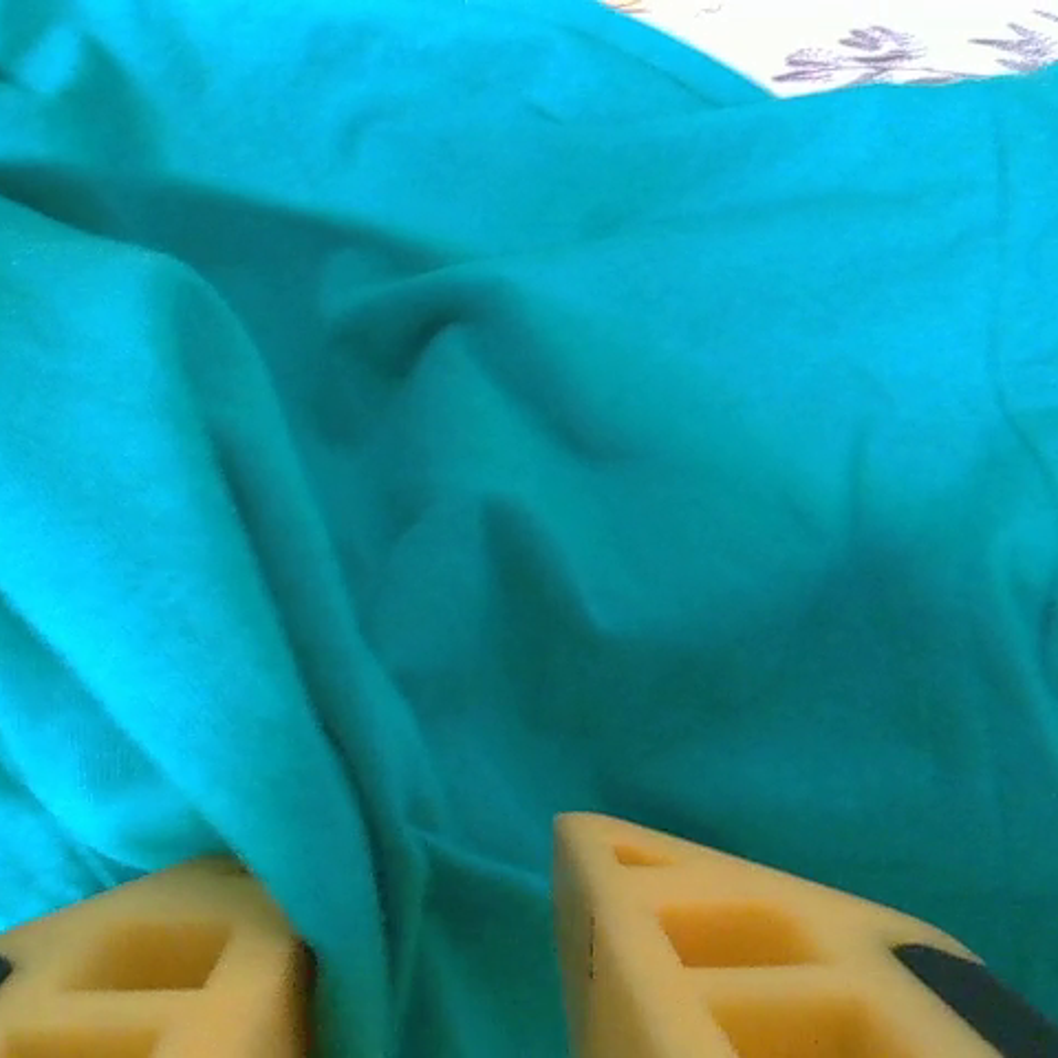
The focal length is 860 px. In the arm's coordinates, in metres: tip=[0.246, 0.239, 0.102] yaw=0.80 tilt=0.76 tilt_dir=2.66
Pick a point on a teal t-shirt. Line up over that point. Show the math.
Teal t-shirt: at (389, 430)
Going straight down, the gripper lands at: (526, 831)
Offset right in the image ≈ -0.024 m
Offset up in the image ≈ 0.075 m
Image right, in the arm's axes = (cos(yaw), sin(yaw)) = (cos(0.80), sin(0.80)) = (0.697, 0.717)
Image up, in the arm's axes = (-sin(yaw), cos(yaw)) = (-0.717, 0.697)
Move = offset right × image right + offset up × image up = -0.024 × (0.697, 0.717) + 0.075 × (-0.717, 0.697) = (-0.071, 0.035) m
Goal = tip + move = (0.246, 0.239) + (-0.071, 0.035) = (0.175, 0.274) m
Distance to move = √((-0.071)² + 0.035²) = 0.079 m
Lined up before the move (within 0.02 m)? 0.079 ≥ 0.02, so no
